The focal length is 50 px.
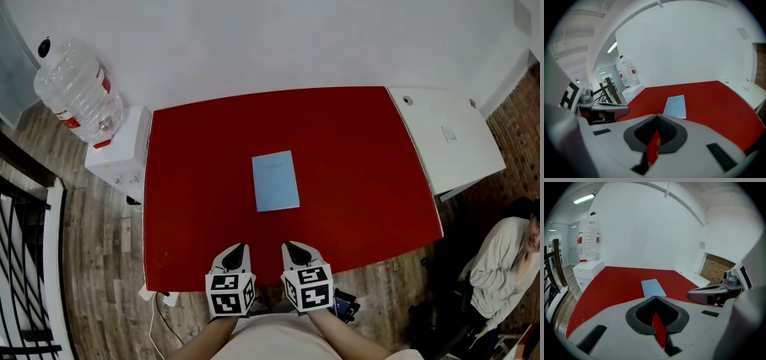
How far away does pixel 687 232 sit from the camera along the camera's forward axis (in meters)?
0.800

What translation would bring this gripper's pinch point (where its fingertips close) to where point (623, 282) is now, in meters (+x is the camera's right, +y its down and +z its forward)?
(-0.280, 0.052, 0.292)

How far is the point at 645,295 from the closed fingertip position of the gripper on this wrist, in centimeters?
27.2

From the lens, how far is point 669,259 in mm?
902

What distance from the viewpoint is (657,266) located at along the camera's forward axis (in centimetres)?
87.2

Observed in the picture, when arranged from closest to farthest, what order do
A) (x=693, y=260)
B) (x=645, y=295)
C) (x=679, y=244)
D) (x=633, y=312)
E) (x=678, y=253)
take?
(x=633, y=312), (x=645, y=295), (x=679, y=244), (x=678, y=253), (x=693, y=260)

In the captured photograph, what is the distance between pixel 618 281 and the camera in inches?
15.56

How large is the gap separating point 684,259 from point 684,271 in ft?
0.926

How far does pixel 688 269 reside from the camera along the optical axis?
4.118ft

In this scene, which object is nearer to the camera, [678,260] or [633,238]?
[633,238]

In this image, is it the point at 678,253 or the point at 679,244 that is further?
the point at 678,253

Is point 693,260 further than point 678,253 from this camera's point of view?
Yes

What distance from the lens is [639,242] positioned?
61.1 cm

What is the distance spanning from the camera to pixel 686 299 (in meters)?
0.377

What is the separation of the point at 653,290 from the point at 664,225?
86.1 cm

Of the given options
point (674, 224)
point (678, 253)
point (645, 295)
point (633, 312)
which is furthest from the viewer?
point (678, 253)

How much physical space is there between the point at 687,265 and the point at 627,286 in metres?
1.344

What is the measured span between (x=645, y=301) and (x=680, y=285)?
602 mm

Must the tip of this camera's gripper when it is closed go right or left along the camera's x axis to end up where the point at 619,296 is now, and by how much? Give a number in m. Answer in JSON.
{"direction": "left", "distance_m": 0.235}

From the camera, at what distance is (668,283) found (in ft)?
1.822

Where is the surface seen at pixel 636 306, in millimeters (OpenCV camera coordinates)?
(-26, 50, 63)

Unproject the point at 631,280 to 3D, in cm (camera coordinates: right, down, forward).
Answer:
(-22.3, 9.2, 45.9)

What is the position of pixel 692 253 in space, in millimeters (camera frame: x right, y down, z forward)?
(881, -406, 1073)

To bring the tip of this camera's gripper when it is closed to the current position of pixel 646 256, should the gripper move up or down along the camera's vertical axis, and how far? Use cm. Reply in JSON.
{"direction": "up", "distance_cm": 25.6}

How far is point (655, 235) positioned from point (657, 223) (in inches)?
7.17

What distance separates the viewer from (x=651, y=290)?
0.398 m

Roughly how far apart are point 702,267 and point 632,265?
6.081ft
